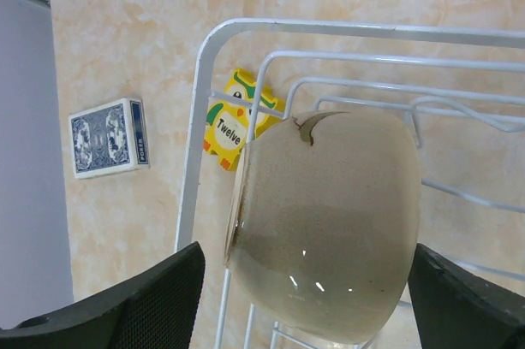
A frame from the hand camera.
Q: What distance is the beige bowl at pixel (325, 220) from the robot's fingertips, in centimetres? Number only.
A: 2.2
Q: What distance is the yellow owl toy from the robot's fingertips, in centimetres? Number only.
A: 17.2
Q: What distance is the rack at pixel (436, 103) from the robot's fingertips, in centimetres? Number only.
A: 14.7
